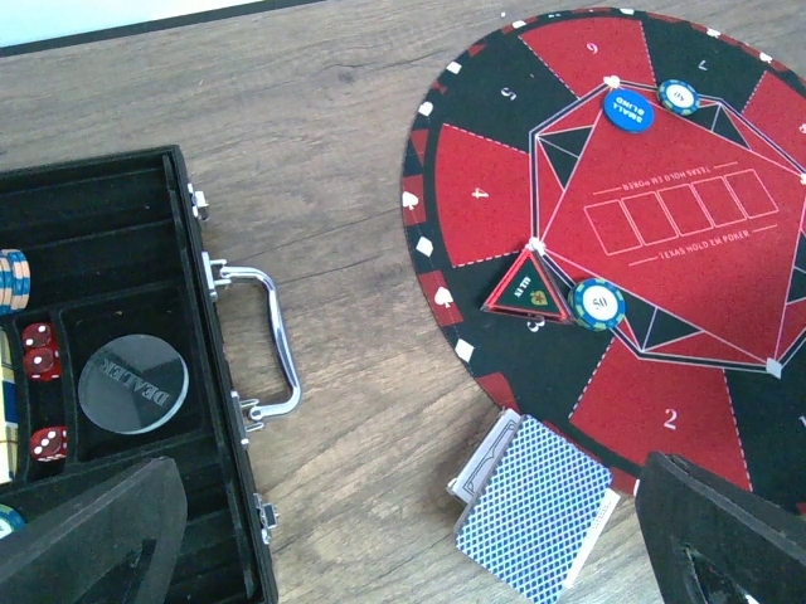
[request] I'm curious, is the blue button narrower than 10 cm? Return a boolean.
[reply] True
[request] Using the wrist camera's axes, express the position of the triangular marker at (530, 286) relative to the blue button at (625, 110) as left/right, up/down and forward/back distances. Use centimeters.
[reply] left by 10.9, down by 16.6, back by 8.2
